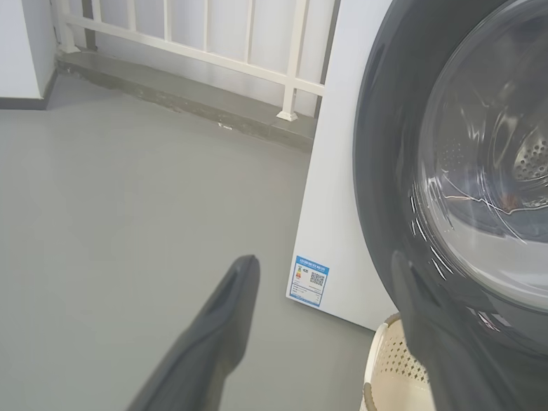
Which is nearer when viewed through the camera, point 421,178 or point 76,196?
point 421,178

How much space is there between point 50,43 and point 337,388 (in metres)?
1.566

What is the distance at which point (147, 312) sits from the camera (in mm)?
643

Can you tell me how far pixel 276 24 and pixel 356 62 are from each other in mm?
828

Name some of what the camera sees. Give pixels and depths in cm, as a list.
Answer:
- blue label (310, 280): 63.8 cm
- white railing (208, 54): 128.7 cm

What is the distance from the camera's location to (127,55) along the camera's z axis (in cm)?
153.0

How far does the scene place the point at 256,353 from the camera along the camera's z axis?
0.586m

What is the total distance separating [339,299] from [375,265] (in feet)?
0.454

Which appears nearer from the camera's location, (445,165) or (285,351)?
(445,165)

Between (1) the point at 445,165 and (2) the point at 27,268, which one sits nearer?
(1) the point at 445,165

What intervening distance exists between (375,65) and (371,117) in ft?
0.206

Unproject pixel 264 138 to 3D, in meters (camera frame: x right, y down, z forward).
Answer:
(-0.033, -0.245, 1.282)

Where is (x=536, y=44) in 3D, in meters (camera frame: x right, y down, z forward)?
(0.306, -0.191, 0.347)

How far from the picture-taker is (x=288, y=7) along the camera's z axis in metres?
1.091

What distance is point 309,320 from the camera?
0.653 meters

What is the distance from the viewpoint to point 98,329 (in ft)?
1.997

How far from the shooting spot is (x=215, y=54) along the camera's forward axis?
4.197 feet

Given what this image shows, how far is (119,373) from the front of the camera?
545 millimetres
